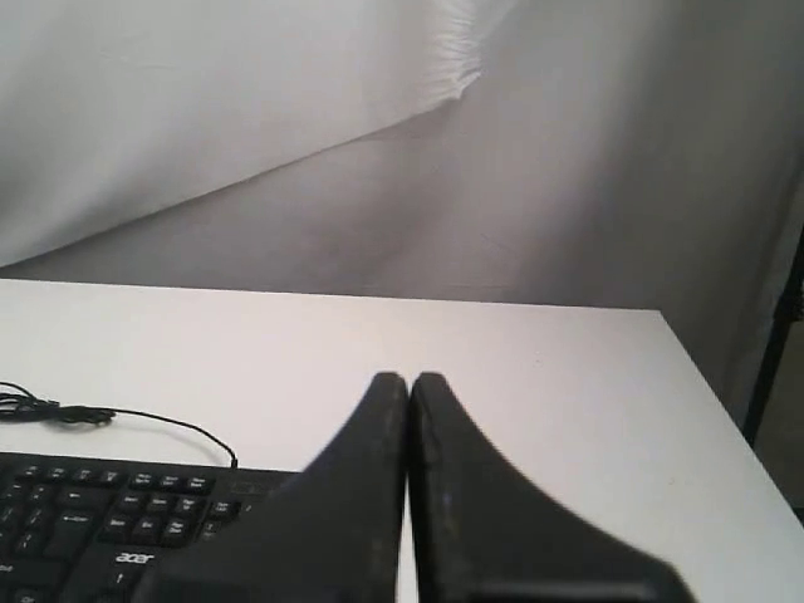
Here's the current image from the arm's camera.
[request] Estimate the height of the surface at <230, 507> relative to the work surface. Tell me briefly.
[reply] The surface at <230, 507> is 0.9 inches above the work surface.
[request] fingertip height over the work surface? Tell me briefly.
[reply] The tool tip's height over the work surface is 10.7 inches.
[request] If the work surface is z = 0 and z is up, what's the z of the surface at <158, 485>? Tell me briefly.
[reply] Relative to the work surface, the height of the surface at <158, 485> is 0.9 inches.
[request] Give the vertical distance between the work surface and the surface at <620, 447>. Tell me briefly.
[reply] The surface at <620, 447> is 0.0 inches above the work surface.
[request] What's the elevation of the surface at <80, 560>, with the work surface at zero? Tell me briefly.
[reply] Relative to the work surface, the height of the surface at <80, 560> is 0.8 inches.
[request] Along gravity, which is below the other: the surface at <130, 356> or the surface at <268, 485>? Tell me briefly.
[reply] The one that's lower is the surface at <130, 356>.
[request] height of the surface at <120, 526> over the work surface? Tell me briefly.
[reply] Measured up from the work surface, the surface at <120, 526> is at 0.9 inches.
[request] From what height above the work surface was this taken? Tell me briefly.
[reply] The lens's height over the work surface is 14.1 inches.
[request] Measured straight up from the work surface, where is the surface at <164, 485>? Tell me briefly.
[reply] Relative to the work surface, the height of the surface at <164, 485> is 0.9 inches.
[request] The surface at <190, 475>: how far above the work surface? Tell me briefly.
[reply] Relative to the work surface, the height of the surface at <190, 475> is 0.9 inches.
